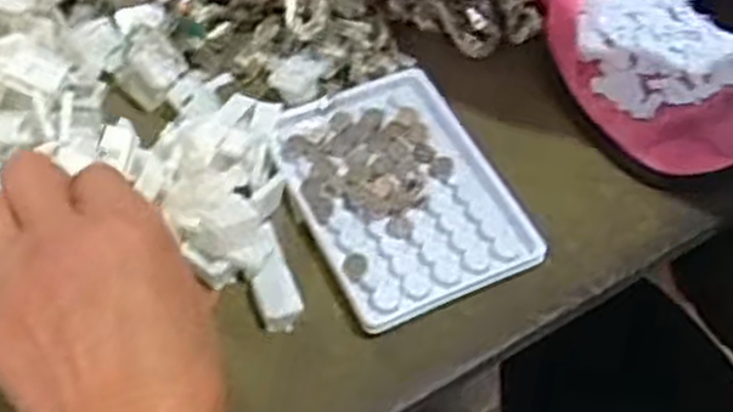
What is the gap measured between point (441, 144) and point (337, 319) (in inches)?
4.17

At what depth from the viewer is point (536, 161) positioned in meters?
0.473

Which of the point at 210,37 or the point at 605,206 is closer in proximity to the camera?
the point at 605,206

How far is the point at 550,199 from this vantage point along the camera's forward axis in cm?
46.1

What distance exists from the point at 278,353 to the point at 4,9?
0.224 metres

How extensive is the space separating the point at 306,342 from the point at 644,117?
21.9cm

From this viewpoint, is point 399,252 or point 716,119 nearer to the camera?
point 399,252

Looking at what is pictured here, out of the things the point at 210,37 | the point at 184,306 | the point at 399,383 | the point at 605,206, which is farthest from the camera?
the point at 210,37

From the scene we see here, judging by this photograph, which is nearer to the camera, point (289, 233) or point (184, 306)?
point (184, 306)

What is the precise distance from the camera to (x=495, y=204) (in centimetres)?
44.5

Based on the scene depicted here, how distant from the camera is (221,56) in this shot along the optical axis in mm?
502

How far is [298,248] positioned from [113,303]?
0.138 metres

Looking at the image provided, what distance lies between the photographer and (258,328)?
0.413m

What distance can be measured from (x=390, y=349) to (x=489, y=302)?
52 mm

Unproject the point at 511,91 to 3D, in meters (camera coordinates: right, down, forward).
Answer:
(0.078, -0.062, 0.499)

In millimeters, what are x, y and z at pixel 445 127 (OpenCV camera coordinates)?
(40, -40, 469)

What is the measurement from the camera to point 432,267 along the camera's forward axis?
0.425 m

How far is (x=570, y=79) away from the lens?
50.2 centimetres

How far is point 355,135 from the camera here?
0.463 meters

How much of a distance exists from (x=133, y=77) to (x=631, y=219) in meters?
0.264

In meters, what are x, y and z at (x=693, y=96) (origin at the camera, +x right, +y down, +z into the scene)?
(0.177, -0.059, 0.499)

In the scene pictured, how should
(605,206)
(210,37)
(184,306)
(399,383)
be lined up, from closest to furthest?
(184,306) < (399,383) < (605,206) < (210,37)

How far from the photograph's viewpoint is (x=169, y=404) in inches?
12.18
